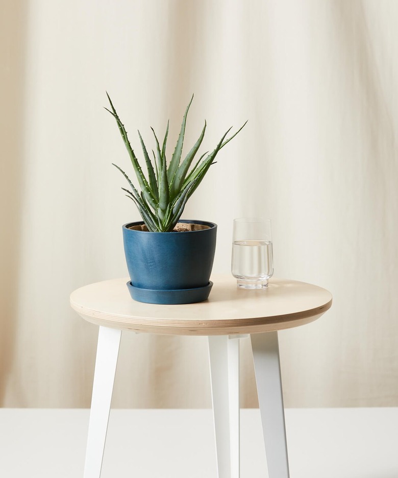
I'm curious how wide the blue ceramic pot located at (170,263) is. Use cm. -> 14.0
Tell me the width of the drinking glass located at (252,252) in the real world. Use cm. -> 7.0
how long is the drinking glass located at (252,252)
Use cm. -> 12.5
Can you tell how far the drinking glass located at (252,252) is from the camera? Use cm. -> 160.3
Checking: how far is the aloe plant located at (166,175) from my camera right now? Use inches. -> 58.7
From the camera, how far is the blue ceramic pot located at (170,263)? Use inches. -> 58.8
